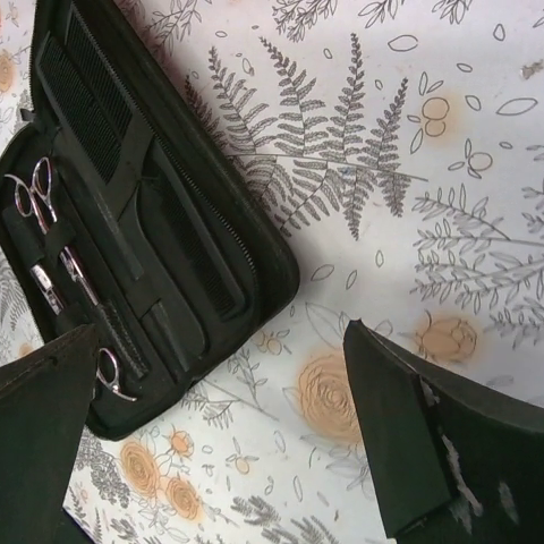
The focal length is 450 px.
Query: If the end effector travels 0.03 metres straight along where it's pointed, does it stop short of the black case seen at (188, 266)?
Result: Yes
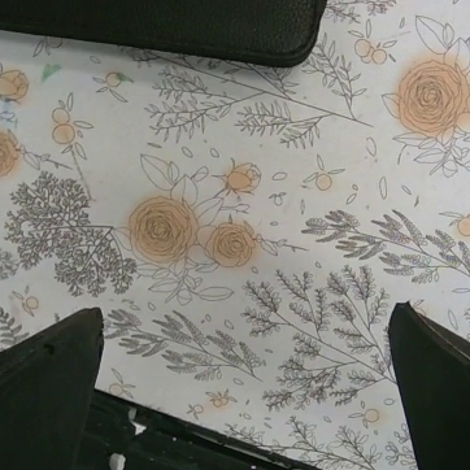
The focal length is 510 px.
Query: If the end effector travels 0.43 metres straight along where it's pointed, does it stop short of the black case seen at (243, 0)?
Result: No
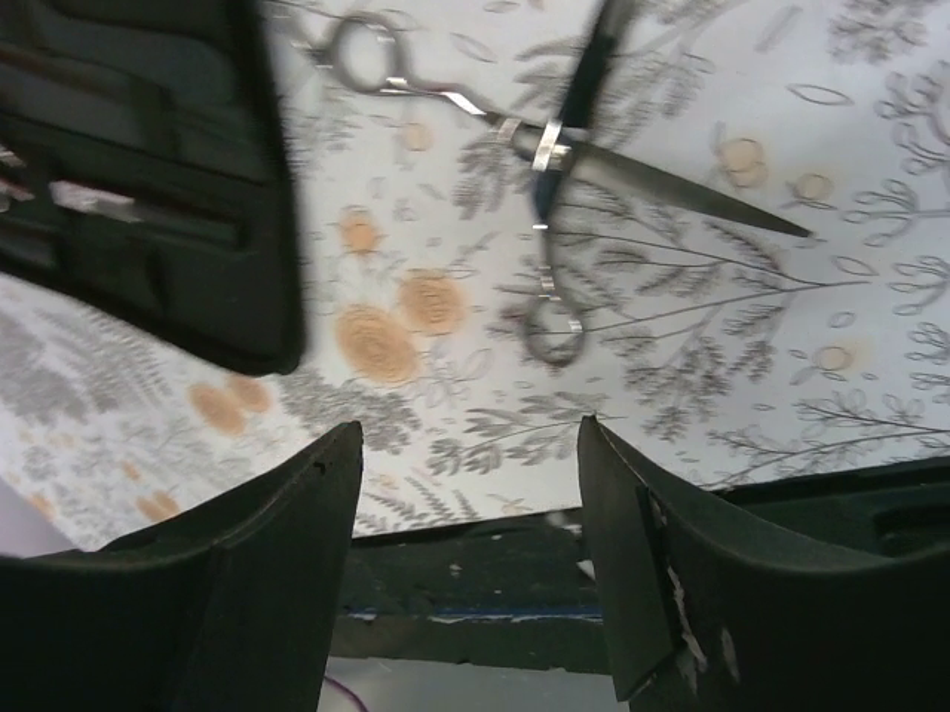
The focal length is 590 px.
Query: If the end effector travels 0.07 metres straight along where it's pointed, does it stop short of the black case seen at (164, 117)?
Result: Yes
